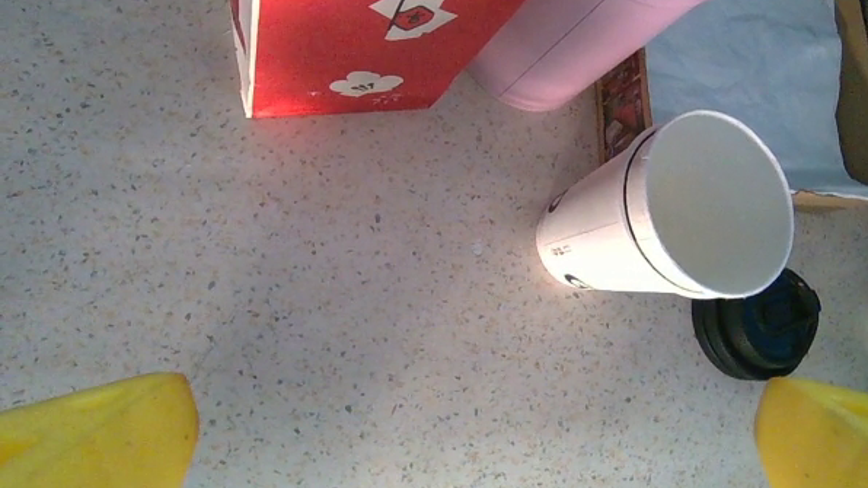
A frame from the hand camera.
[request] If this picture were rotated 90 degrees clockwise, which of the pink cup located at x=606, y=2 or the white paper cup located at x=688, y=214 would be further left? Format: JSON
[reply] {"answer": "the white paper cup"}
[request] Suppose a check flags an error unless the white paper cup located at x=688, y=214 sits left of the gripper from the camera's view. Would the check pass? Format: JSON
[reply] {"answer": "no"}
